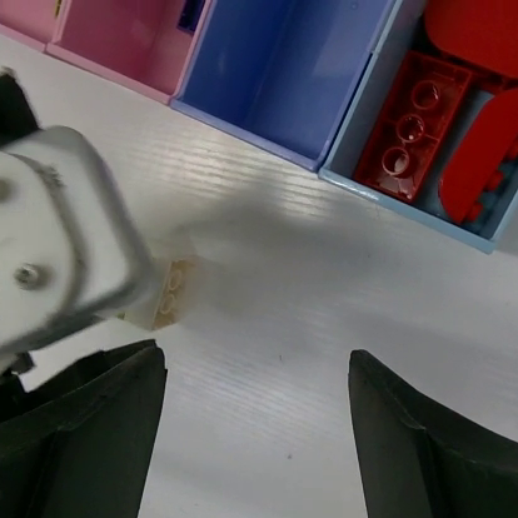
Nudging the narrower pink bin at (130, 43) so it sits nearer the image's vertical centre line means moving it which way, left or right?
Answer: right
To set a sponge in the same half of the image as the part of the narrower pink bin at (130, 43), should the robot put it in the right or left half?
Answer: left
